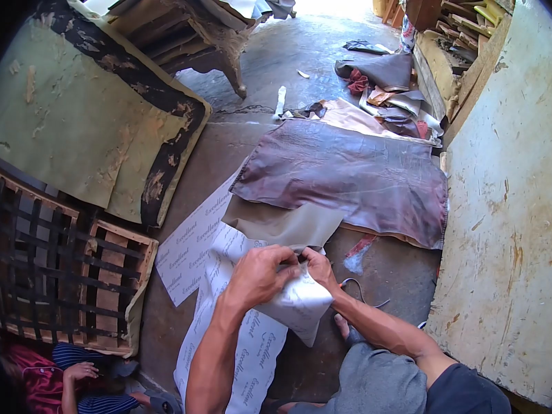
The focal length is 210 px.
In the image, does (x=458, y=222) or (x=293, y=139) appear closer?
(x=458, y=222)

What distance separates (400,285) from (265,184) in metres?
0.509

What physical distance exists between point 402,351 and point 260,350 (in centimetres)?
34.9

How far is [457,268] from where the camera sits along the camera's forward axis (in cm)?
33.9

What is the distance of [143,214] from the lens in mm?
671

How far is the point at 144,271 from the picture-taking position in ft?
2.196

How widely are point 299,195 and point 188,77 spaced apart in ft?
4.783

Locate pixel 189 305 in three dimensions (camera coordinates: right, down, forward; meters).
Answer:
(-0.303, 0.338, 0.631)

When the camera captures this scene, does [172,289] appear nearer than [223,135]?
Yes

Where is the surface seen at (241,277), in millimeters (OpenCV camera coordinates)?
(-54, 106, 307)

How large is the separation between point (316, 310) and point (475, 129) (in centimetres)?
57.0

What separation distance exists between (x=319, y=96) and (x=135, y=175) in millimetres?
875

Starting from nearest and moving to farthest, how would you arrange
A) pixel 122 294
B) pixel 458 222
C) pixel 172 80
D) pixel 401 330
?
pixel 401 330 → pixel 458 222 → pixel 122 294 → pixel 172 80

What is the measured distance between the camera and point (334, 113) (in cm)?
84.9

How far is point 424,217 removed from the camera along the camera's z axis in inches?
19.03

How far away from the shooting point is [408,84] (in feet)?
2.570

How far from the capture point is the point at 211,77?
3.946 feet

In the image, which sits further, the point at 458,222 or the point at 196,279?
the point at 196,279

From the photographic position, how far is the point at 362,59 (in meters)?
0.950

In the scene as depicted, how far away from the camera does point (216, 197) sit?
0.727 metres

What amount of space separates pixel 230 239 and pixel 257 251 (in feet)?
0.761

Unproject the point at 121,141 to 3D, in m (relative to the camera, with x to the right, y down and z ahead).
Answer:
(-0.551, -0.232, 0.574)

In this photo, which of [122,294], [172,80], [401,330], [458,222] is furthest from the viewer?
[172,80]
